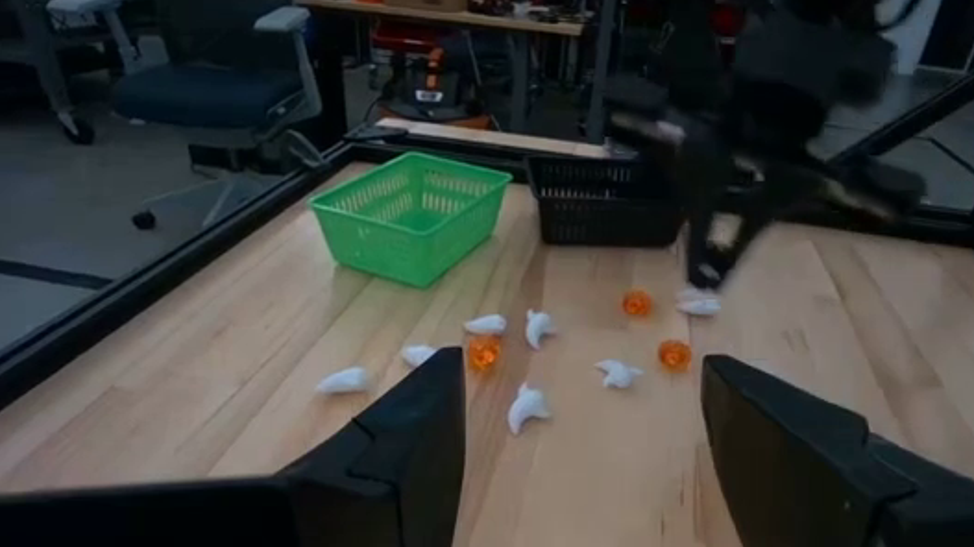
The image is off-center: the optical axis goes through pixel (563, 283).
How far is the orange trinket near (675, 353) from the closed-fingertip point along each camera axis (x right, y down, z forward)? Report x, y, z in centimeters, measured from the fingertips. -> (7.1, 3.2, 31.7)
